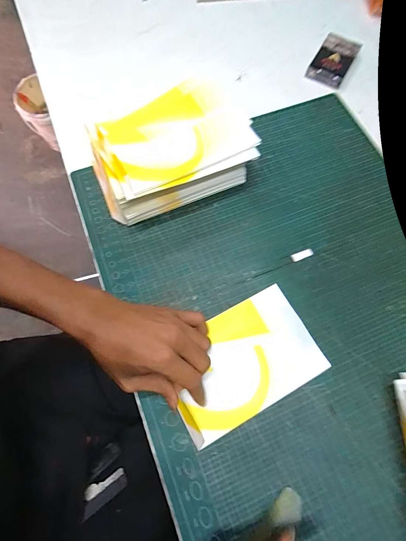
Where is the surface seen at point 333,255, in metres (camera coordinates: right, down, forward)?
(0.176, -0.020, 0.390)

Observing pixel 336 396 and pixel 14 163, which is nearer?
pixel 336 396

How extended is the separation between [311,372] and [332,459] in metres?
0.089

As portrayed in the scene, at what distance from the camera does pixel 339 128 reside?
17.89 inches

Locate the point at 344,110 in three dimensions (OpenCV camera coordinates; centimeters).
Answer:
(23.0, -26.1, 46.8)

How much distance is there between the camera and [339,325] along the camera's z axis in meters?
0.358

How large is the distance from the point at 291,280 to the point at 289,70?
0.375m

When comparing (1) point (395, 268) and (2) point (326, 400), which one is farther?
(1) point (395, 268)

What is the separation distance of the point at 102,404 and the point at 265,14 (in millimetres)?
724

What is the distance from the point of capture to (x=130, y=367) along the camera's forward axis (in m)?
0.268

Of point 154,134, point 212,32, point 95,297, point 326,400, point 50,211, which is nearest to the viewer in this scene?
point 95,297

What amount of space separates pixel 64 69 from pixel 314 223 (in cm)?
52.9

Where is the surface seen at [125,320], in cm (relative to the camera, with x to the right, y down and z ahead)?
(-7.6, 4.9, 28.3)

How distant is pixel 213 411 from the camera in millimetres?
319

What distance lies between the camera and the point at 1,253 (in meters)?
0.320

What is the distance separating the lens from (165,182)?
0.344 meters

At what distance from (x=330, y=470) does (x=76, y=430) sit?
31.9cm

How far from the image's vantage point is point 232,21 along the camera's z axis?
0.520 m

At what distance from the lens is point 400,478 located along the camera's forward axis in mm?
307

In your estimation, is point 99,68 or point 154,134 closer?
point 154,134

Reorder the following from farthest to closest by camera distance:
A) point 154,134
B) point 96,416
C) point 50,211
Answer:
point 50,211 > point 96,416 > point 154,134

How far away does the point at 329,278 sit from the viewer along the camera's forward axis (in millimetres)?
380

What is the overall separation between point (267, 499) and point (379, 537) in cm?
11.6
